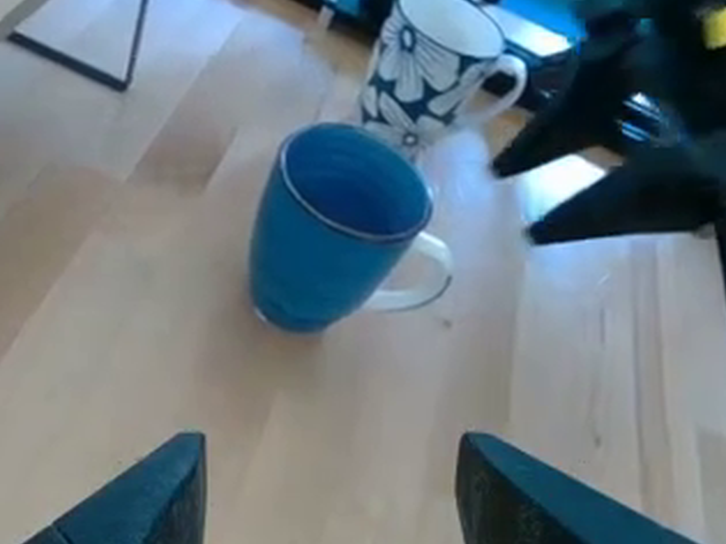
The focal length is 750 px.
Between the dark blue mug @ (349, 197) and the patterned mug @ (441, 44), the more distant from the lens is the patterned mug.
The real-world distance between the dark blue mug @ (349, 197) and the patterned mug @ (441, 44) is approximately 156 mm.
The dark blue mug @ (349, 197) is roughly 102 mm across.
